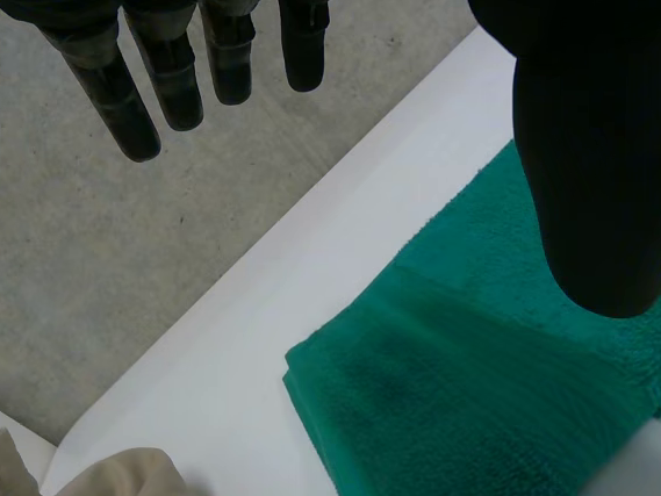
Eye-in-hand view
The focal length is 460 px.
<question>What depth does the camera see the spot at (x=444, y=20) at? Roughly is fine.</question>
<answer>73 cm.</answer>
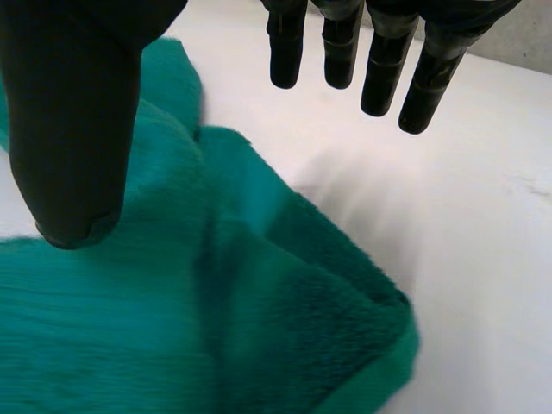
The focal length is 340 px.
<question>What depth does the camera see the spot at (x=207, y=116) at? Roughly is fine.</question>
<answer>32 cm.</answer>
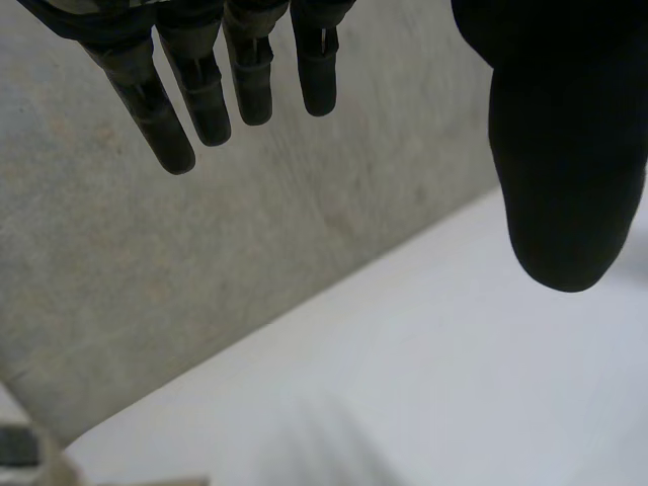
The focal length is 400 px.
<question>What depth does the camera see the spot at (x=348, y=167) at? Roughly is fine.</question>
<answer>75 cm.</answer>
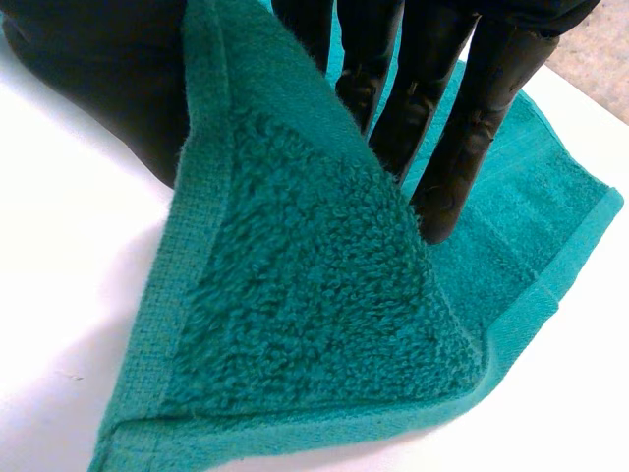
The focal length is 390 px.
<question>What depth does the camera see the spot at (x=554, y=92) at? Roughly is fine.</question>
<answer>49 cm.</answer>
